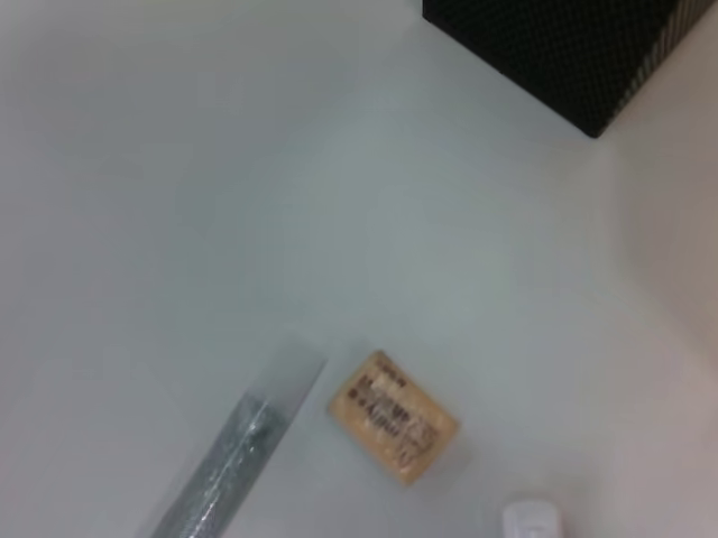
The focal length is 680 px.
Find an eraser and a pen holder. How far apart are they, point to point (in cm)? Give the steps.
Eraser: pixel (393, 416), depth ~ 18.6 cm
Pen holder: pixel (562, 45), depth ~ 18.8 cm
Difference across the image ~ 11.2 cm
Depth difference = 18.8 - 18.6 = 0.2 cm
Straight-line distance = sqrt(difference across the image**2 + depth difference**2) = sqrt(11.2**2 + 0.2**2) = 11.2 cm
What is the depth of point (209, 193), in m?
0.22
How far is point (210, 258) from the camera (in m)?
0.21
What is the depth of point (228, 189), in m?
0.22
